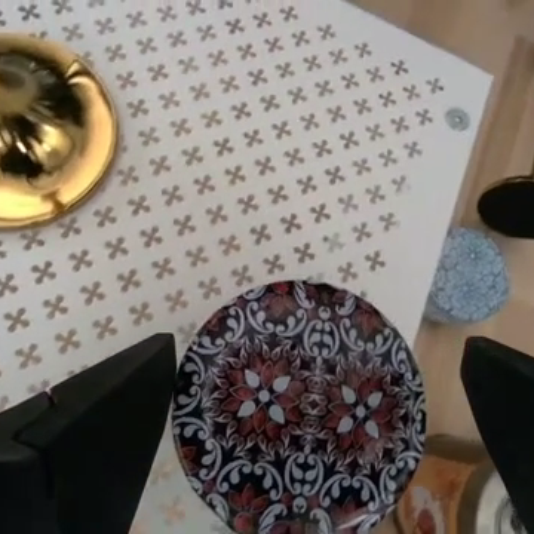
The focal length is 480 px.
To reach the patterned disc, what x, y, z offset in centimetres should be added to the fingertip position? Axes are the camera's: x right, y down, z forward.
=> (-0.4, 1.3, 0.0)
